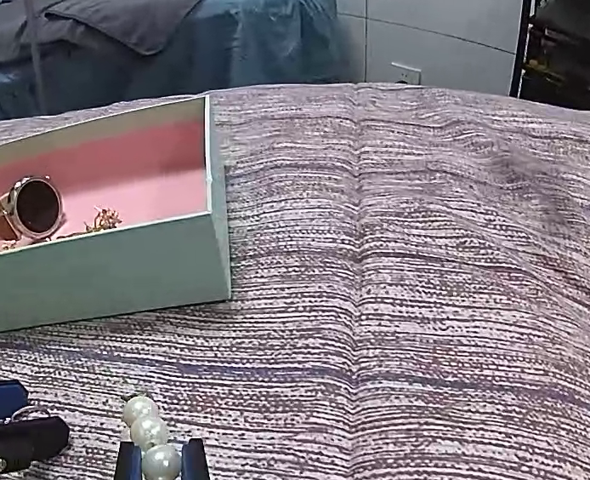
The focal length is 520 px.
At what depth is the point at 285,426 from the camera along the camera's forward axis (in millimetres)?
184

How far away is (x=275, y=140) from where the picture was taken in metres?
0.366

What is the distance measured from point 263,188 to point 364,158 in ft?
0.241

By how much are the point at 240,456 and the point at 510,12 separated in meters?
1.239

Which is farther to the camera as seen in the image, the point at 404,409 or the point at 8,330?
the point at 8,330

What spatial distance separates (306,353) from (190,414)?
53 millimetres

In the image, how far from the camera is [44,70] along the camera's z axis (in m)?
0.876

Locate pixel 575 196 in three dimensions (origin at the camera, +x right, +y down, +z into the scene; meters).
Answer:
(0.187, -0.035, 0.309)

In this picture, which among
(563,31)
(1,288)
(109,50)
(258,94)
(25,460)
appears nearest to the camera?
(25,460)

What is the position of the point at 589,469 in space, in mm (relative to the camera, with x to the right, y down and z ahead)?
(117, 77, 161)

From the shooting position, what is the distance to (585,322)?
23.4cm

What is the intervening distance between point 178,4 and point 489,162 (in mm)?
674

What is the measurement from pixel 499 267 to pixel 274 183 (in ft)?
0.468

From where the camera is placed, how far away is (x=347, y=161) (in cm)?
33.8

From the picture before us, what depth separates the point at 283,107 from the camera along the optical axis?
0.421 meters

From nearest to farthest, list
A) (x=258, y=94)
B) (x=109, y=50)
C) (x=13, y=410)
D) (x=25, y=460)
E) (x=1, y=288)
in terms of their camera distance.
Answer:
(x=25, y=460) < (x=13, y=410) < (x=1, y=288) < (x=258, y=94) < (x=109, y=50)

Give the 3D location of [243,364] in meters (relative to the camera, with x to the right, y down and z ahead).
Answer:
(-0.021, 0.051, 0.211)

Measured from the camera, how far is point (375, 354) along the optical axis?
21.0 cm

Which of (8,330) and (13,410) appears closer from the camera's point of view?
(13,410)

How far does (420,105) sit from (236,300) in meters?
0.262

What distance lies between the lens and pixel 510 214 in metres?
0.287

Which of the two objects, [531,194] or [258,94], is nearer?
[531,194]

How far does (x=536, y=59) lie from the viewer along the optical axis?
700 millimetres
